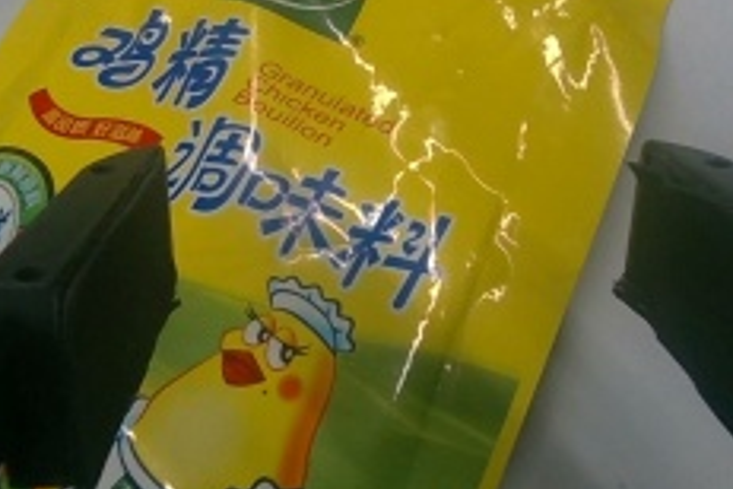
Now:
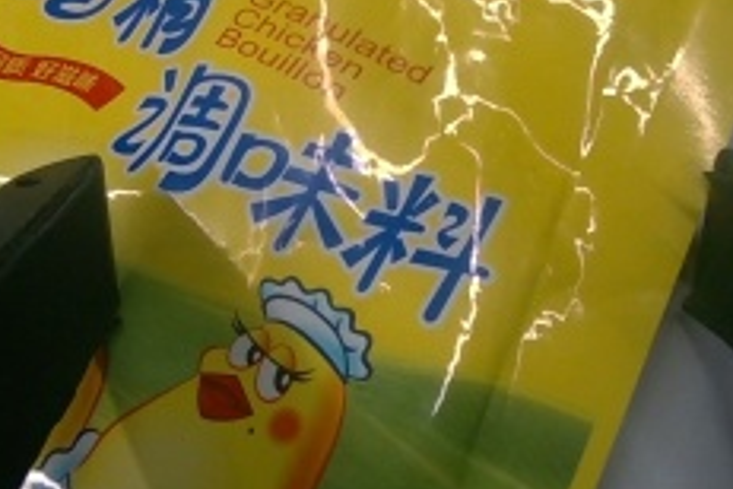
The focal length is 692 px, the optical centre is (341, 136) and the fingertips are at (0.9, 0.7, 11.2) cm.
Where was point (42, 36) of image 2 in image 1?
[98, 102]
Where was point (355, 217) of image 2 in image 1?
[341, 231]
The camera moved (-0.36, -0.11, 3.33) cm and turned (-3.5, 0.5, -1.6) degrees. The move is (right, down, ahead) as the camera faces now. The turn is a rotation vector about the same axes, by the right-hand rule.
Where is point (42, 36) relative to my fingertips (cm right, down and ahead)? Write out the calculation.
Same point in image 1: (98, 102)
Lens distortion: small
Without the rotation = (98, 102) rotated by (3.5, -0.5, 1.6) degrees = (92, 52)
Disparity in x = 92 - 42 = 50 px
Pixels from centre = 92 - 341 = -249 px
Depth = (focal length · move right - pixels from centre · move ahead) / disparity = (692 · (-0.36) - (-249) · 3.33) / 50 = (-249.12 - (-829.17)) / 50 = 580.05 / 50 = 11.6 cm
Right of the camera = (x - centre x) · depth / focal length = (42 - 341) · 11.6 / 692 = -5.0 cm
Down from the camera = (y - centre y) · depth / focal length = (36 - 136) · 11.6 / 692 = -1.7 cm
Offset = (right, down, depth) - fingertips = (-5.0, -1.7, 11.6) - (0.9, 0.7, 11.2) = (-5.9, -2.4, 0.4) cm
Between the fingers? no
